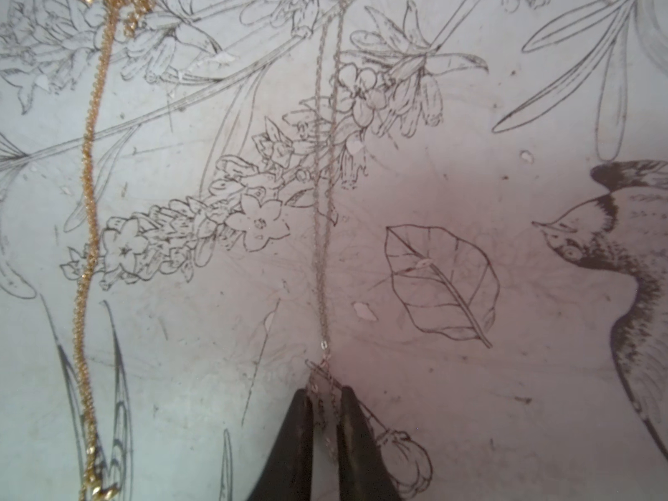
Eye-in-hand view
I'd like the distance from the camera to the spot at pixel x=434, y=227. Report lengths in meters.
0.101

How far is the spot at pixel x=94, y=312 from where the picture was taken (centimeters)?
10.2

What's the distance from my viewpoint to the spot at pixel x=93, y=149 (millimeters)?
104

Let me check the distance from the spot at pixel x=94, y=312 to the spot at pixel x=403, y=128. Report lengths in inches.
5.1

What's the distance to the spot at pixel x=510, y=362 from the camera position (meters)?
0.099

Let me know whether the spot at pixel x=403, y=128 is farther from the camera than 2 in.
yes

